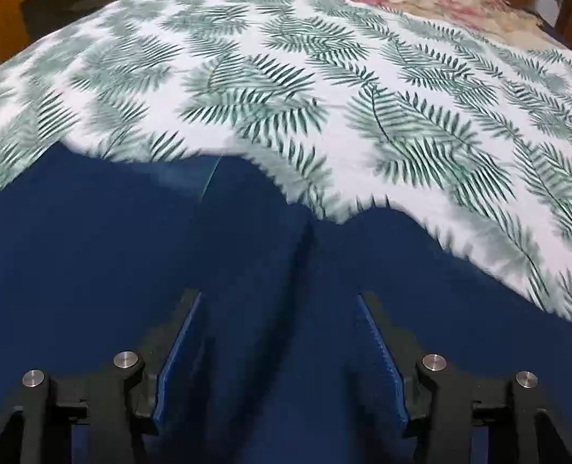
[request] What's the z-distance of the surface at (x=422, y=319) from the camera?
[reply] About 18.5 cm
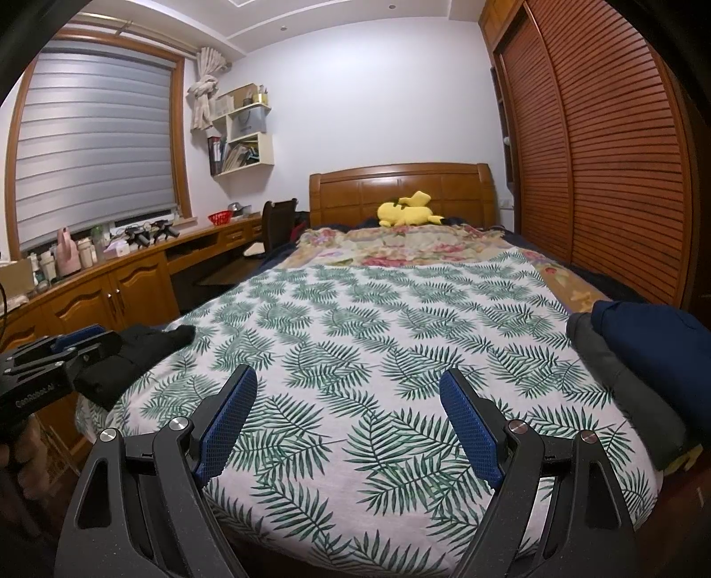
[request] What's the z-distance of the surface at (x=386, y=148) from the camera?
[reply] About 196.1 cm
